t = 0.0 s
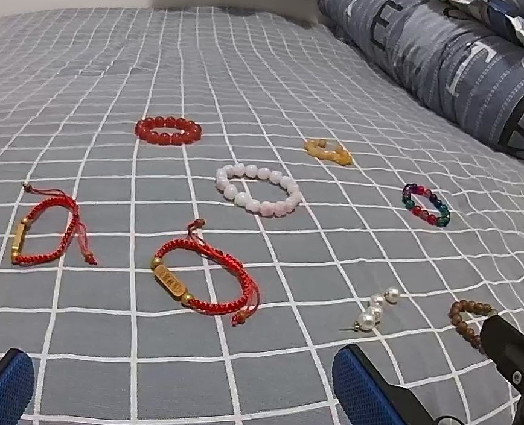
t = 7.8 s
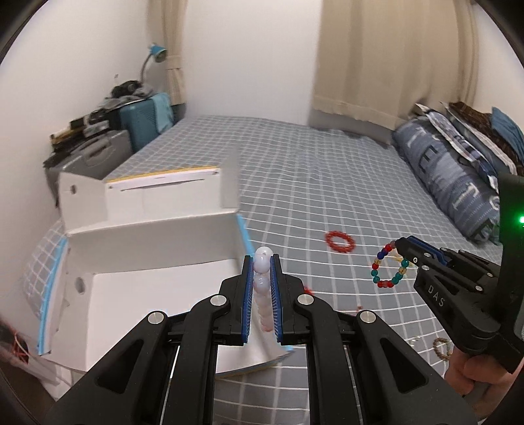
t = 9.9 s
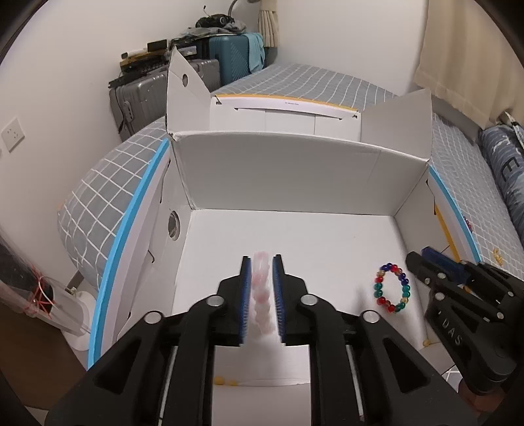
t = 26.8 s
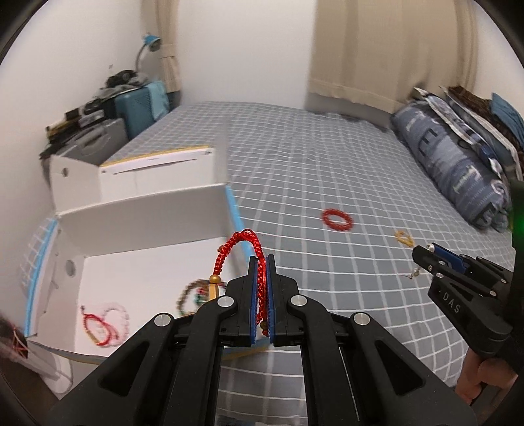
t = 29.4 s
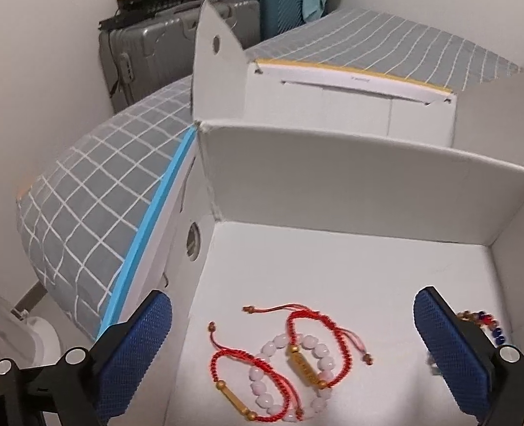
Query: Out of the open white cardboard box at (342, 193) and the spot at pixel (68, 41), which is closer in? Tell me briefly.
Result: It's the open white cardboard box at (342, 193).
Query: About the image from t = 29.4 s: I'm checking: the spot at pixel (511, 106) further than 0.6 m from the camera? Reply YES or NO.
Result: NO
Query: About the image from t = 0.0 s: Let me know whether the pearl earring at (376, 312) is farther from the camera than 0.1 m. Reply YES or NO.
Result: YES
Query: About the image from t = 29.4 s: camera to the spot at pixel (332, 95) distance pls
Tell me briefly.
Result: I'd estimate 0.43 m.
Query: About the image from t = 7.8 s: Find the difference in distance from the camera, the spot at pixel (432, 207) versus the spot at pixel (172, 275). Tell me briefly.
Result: The spot at pixel (432, 207) is 0.31 m farther back.
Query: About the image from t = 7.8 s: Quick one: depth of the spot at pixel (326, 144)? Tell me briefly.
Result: I'd say 1.01 m.
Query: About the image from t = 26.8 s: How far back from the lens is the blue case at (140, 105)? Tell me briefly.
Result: About 0.84 m.
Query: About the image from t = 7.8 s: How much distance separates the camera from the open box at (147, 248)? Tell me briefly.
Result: The depth is 0.32 m.
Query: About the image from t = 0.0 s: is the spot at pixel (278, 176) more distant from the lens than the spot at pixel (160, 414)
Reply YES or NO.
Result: YES
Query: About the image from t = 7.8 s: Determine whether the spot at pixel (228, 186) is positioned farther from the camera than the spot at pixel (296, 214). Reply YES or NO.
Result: NO
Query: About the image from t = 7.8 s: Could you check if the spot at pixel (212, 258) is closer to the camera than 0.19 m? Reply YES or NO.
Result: NO
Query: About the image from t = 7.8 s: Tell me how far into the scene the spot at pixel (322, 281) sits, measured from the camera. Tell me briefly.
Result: It's about 0.37 m away.
